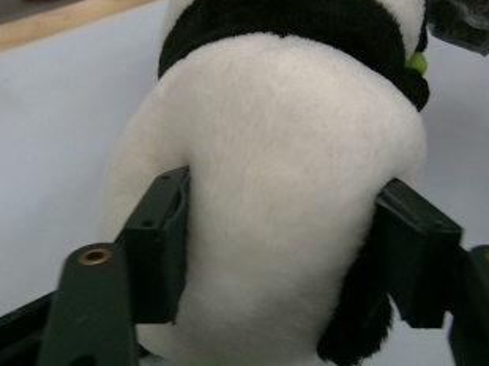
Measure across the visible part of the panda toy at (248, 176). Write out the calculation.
Actual span ≈ 10.2 cm
Opposite edges: (106, 176), (420, 176)
Apparent span = 420 − 106 = 314 px
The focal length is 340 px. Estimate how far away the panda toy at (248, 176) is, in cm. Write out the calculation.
Distance = focal length × actual span ÷ apparent span = 340 × 10.2 ÷ 314 = 11.0 cm
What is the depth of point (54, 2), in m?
1.615
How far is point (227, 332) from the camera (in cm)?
9.5
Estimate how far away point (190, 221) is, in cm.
9.4
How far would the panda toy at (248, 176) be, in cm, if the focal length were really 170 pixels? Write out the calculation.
Distance = focal length × actual span ÷ apparent span = 170 × 10.2 ÷ 314 = 5.5 cm
